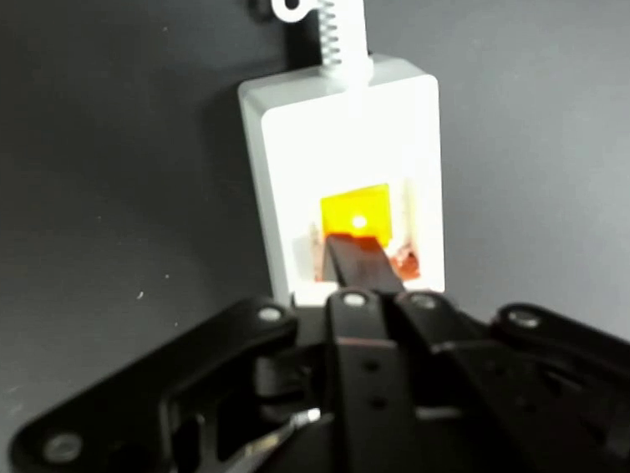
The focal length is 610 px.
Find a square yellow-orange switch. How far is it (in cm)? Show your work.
Location: (354, 210)
Opposite edges: (322, 220), (390, 215)
Span in pixels = √((390 − 322)² + (220 − 215)²) = 68 px
True span ≈ 2.0 cm
Depth = focal length × true span / span in pixels = 610 × 2.0 / 68 = 17.9 cm
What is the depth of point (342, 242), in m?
0.161
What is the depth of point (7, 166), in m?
0.188
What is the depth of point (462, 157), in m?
0.217
